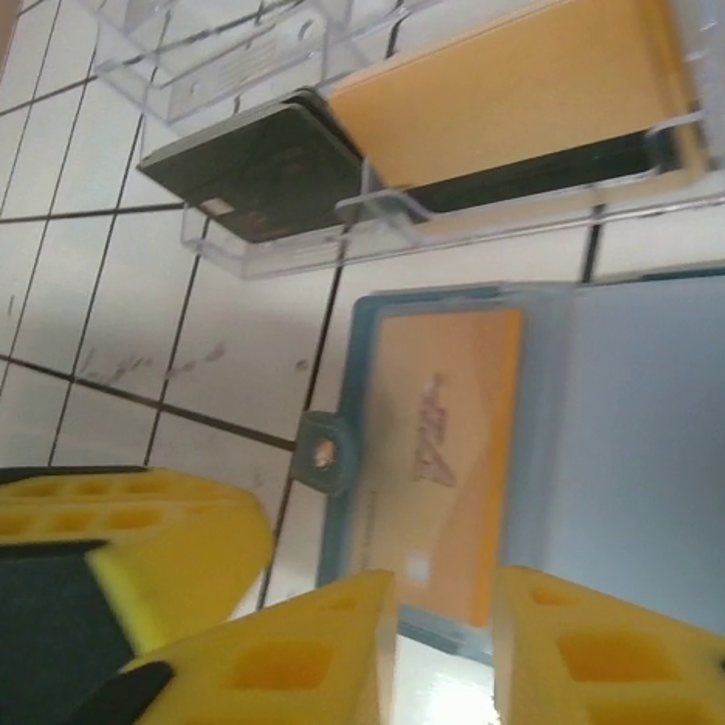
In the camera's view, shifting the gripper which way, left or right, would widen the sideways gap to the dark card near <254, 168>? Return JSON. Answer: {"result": "right"}
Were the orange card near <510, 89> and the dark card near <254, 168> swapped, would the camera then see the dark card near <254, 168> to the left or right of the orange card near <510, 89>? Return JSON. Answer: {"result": "right"}
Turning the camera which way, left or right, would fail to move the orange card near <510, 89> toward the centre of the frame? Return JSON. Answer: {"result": "left"}
